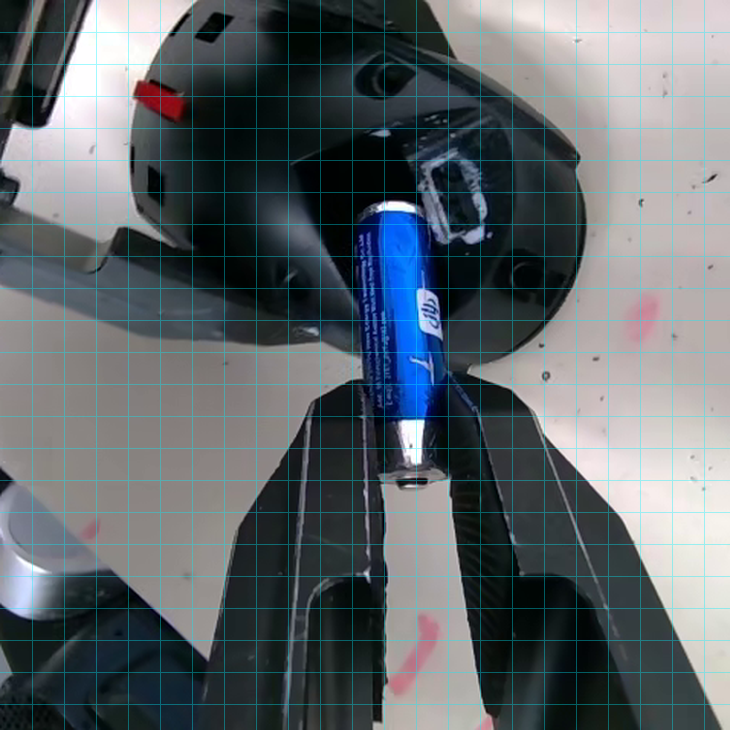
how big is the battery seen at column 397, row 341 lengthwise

About 1.9 in.

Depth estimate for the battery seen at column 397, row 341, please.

About 3.8 in.

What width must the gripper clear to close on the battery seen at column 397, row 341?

About 0.5 in.

